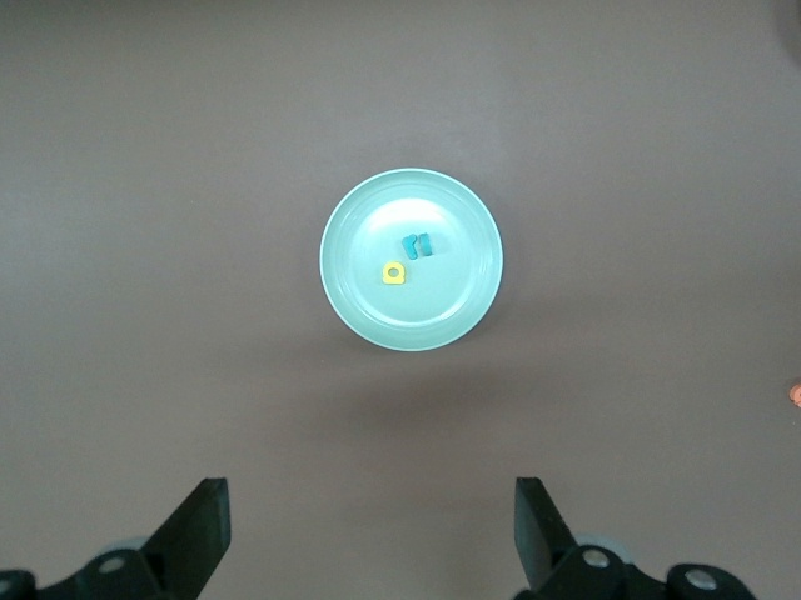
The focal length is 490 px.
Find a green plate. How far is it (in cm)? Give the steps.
Pixel: (446, 293)
Opposite edges: (321, 260), (502, 260)
Apparent size = 502 - 321 = 181 px
Actual size ~ 19.7 cm
Distance = focal length * actual size / apparent size = 490 * 19.7 / 181 = 53.3 cm
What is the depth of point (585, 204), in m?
0.534
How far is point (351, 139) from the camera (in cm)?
53.2
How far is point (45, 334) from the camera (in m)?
0.579
